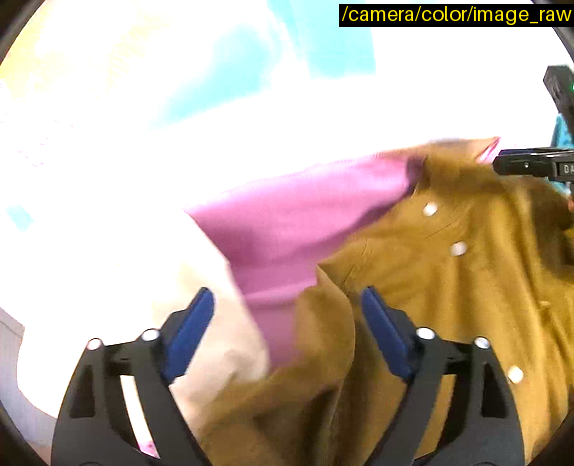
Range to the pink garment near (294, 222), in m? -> 0.29 m
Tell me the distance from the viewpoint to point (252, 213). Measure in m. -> 0.27 m
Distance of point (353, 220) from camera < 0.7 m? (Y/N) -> Y
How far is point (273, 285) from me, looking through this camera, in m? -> 0.25 m
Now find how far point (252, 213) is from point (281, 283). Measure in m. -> 0.09 m
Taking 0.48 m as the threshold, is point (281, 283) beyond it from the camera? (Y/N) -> N
